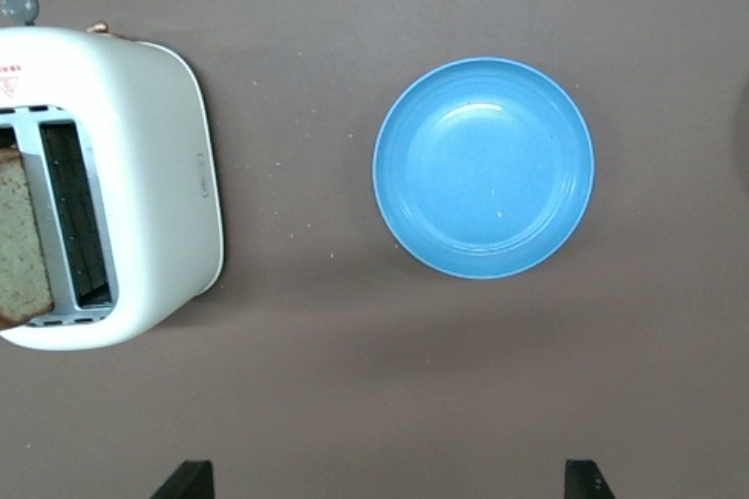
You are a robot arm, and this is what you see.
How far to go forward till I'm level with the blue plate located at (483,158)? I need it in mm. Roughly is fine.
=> roughly 392 mm
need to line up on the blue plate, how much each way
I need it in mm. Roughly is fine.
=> 59 mm right and 111 mm up
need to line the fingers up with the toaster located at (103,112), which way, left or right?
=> left
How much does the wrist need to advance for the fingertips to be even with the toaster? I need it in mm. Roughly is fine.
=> roughly 233 mm
